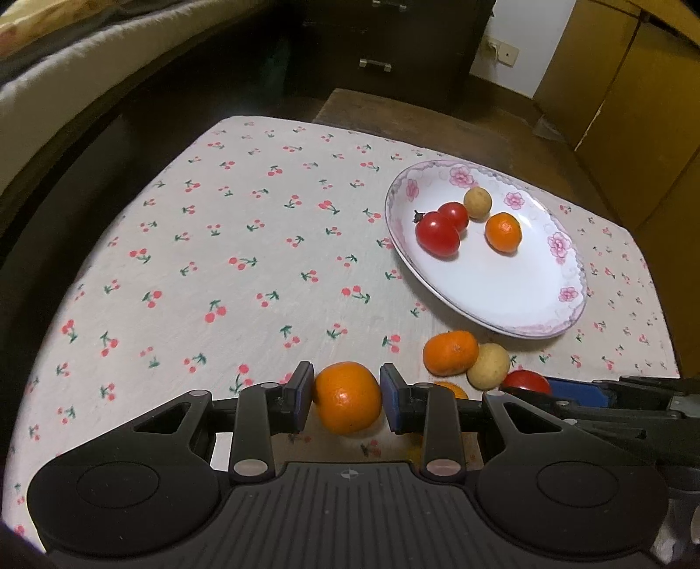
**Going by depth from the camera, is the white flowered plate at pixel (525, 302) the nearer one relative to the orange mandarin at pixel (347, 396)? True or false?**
False.

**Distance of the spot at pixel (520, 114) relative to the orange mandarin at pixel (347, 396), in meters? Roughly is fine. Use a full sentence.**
The direct distance between the orange mandarin at pixel (347, 396) and the spot at pixel (520, 114) works out to 1.56 m.

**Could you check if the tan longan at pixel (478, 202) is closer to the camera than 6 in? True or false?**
False.

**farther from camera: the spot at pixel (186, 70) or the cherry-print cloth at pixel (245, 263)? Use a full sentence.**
For the spot at pixel (186, 70) versus the cherry-print cloth at pixel (245, 263), the deeper object is the spot at pixel (186, 70).

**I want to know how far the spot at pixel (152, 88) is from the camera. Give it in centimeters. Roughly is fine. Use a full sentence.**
The spot at pixel (152, 88) has a depth from the camera of 27 cm.

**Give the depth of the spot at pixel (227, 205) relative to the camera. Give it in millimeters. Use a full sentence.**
Seen from the camera, the spot at pixel (227, 205) lies at a depth of 252 mm.

